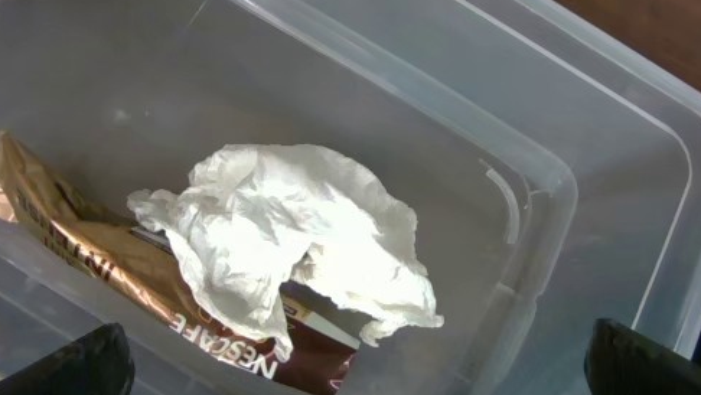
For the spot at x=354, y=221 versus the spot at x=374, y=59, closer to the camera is the spot at x=354, y=221.
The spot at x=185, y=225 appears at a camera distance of 19.1 centimetres.
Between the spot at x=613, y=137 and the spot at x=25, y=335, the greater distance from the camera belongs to the spot at x=25, y=335.
